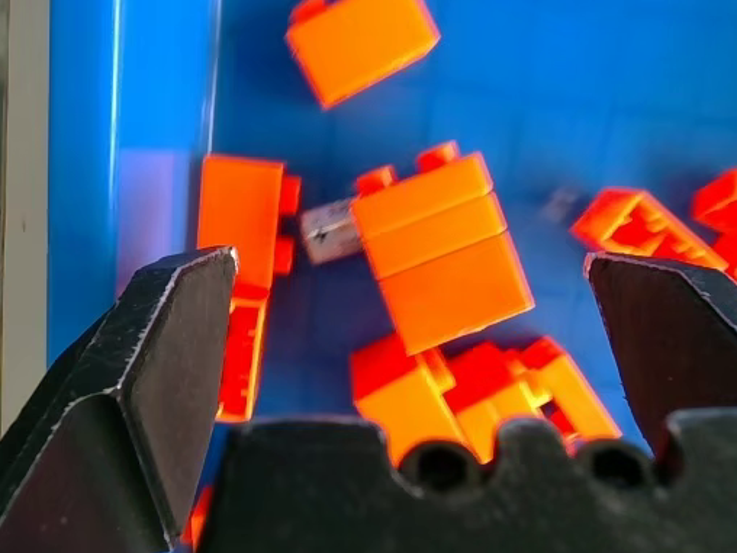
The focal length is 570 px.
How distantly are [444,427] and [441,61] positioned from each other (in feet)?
0.31

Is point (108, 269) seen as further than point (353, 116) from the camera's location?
No

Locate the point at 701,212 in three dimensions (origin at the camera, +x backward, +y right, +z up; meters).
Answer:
(-0.156, 0.092, 0.018)

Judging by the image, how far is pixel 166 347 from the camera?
0.07 metres

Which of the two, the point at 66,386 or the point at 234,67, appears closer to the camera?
the point at 66,386

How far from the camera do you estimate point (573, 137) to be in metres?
0.15

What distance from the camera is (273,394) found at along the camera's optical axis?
160 mm

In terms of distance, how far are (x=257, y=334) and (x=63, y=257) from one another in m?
0.05

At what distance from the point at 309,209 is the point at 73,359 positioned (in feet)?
0.29

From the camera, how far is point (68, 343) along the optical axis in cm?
9.8

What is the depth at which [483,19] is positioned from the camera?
148 millimetres

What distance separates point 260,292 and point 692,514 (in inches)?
4.25

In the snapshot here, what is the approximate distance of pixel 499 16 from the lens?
0.15 m

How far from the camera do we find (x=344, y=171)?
0.15 m

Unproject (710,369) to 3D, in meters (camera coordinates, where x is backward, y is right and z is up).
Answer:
(-0.071, 0.043, -0.012)

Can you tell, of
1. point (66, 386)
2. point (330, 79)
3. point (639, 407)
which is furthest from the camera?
point (330, 79)

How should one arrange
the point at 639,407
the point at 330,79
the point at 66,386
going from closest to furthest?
the point at 66,386 → the point at 639,407 → the point at 330,79

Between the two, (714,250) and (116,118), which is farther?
(714,250)

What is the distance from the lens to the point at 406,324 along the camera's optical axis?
124 millimetres

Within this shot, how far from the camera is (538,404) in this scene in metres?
0.15

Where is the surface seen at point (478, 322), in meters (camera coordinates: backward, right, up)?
(-0.123, 0.024, -0.010)

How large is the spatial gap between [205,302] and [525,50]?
0.11 m
